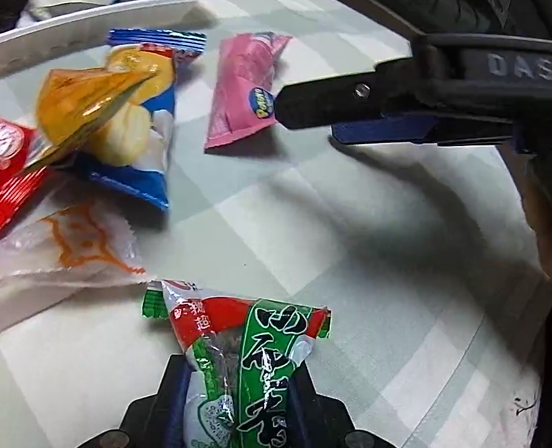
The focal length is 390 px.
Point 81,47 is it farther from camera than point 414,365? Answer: Yep.
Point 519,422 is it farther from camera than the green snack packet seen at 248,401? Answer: Yep.
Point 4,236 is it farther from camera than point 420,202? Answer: Nope.
